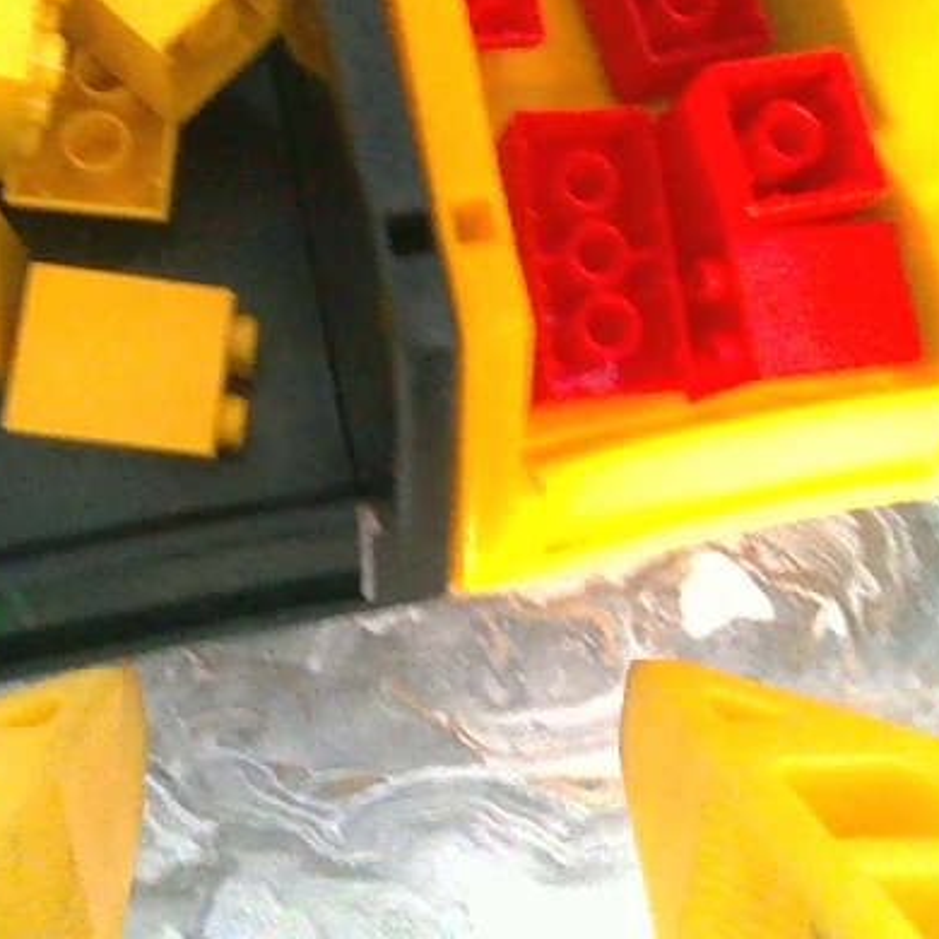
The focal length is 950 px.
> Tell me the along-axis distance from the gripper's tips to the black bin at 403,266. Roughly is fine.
6 cm.
